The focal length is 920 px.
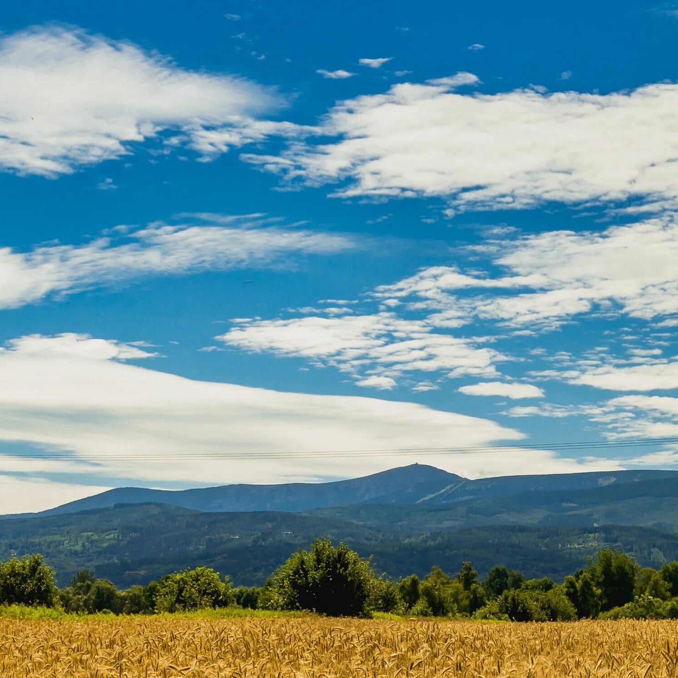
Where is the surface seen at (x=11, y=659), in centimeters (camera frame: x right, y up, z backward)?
(-509, -499, -1368)

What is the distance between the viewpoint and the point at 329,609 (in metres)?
51.5

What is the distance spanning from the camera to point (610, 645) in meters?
18.3

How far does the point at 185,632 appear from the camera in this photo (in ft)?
74.9

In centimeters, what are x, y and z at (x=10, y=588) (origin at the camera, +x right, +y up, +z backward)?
(-2837, -2163, -7658)

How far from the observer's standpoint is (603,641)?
20211 millimetres

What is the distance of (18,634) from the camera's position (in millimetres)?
21079

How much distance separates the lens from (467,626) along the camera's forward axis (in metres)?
33.5

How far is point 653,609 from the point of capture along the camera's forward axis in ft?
221

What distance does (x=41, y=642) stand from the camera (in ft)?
59.2

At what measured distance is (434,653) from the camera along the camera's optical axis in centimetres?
1437

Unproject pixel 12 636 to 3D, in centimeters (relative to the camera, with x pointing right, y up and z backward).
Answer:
(-735, -673, -1993)

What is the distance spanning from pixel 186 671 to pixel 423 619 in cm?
3477

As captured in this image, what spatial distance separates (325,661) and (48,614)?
3256 cm
